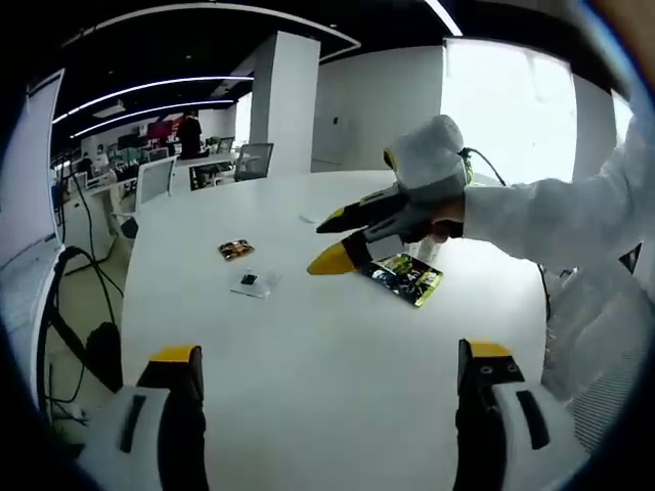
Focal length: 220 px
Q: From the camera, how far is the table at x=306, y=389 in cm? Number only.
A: 17.9
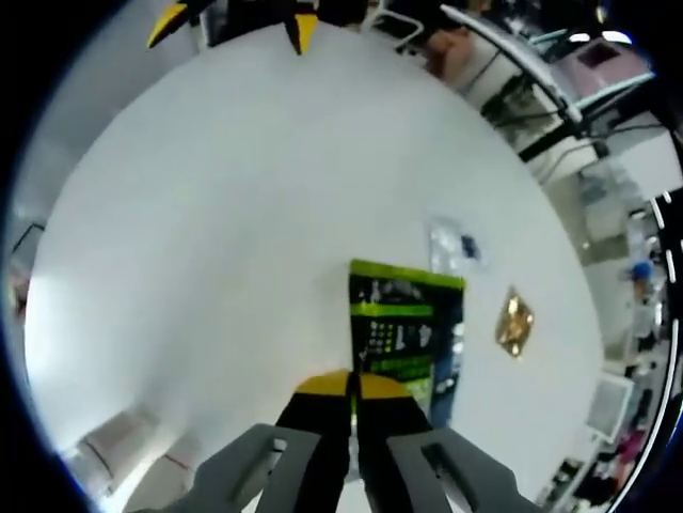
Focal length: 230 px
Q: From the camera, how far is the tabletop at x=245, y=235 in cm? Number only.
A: 15.0
